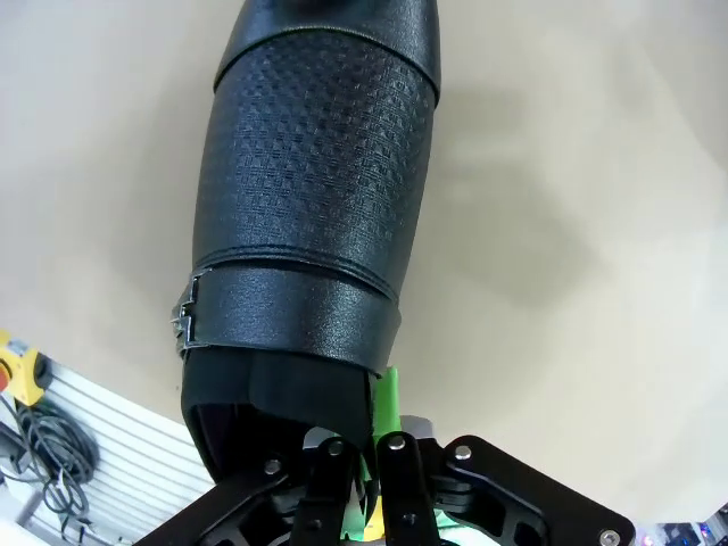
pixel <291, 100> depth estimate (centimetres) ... 10.2
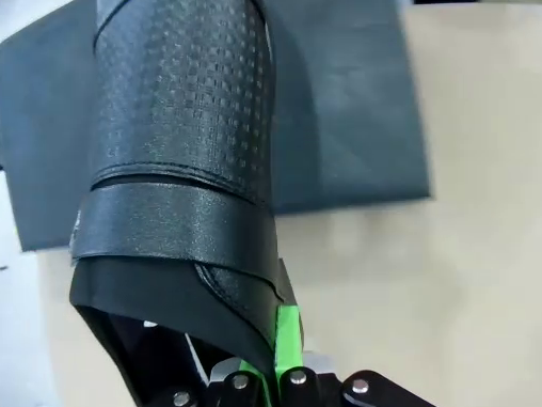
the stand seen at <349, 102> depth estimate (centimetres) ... 29.7
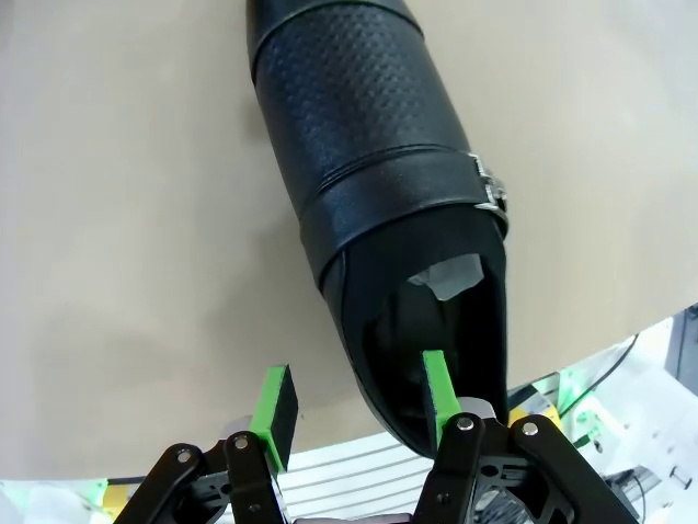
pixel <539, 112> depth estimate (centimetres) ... 21.7
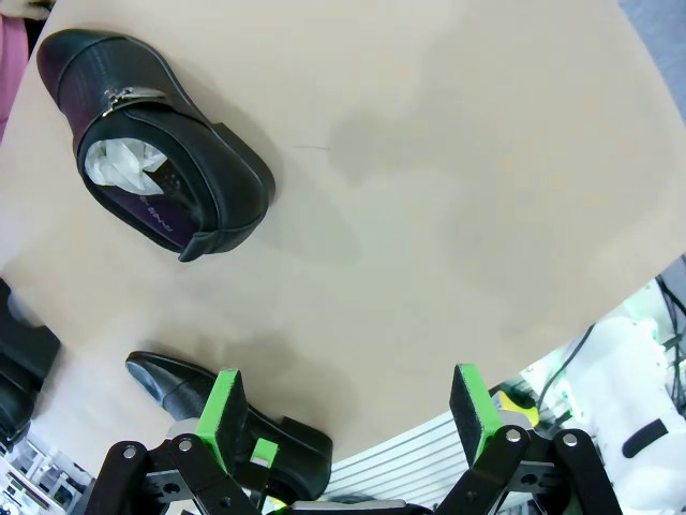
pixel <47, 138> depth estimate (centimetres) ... 31.1
